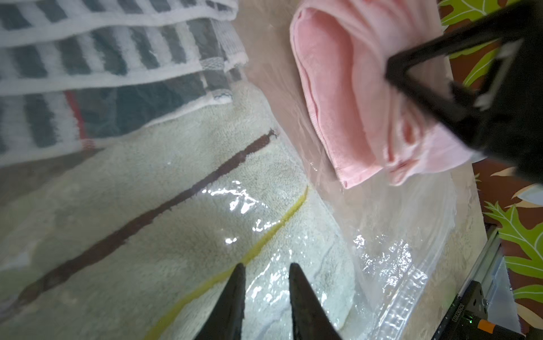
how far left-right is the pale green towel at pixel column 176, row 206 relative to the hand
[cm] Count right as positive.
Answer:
-5.5
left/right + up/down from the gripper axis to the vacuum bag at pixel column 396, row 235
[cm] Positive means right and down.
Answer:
[17.6, 11.0]
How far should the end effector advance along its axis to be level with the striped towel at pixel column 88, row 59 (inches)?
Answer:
1.5
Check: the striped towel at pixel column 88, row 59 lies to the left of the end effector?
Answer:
Yes
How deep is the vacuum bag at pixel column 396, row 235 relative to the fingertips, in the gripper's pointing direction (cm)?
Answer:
13.2
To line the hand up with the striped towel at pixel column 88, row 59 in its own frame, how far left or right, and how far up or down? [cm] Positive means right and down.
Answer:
[-8.5, -9.0]
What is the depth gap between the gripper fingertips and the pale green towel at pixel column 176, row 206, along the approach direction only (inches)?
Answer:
1.1
